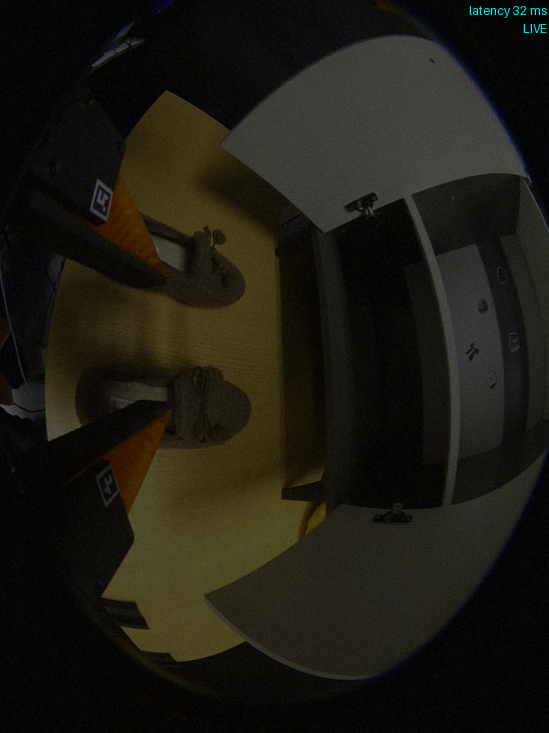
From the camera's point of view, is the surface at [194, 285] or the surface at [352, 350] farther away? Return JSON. {"answer": "surface at [352, 350]"}
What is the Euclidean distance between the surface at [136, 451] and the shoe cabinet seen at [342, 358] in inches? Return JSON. {"answer_in": 13.4}
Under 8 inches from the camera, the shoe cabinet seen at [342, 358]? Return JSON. {"answer": false}
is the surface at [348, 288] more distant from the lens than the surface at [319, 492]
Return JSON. {"answer": true}
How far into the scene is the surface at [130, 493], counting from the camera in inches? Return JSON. {"answer_in": 3.4}
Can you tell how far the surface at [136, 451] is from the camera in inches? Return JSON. {"answer_in": 4.0}
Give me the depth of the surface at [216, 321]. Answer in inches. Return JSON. {"answer_in": 13.3}
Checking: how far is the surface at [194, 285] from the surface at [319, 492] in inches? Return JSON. {"answer_in": 14.9}
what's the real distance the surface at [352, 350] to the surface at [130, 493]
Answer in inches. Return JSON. {"answer_in": 16.1}
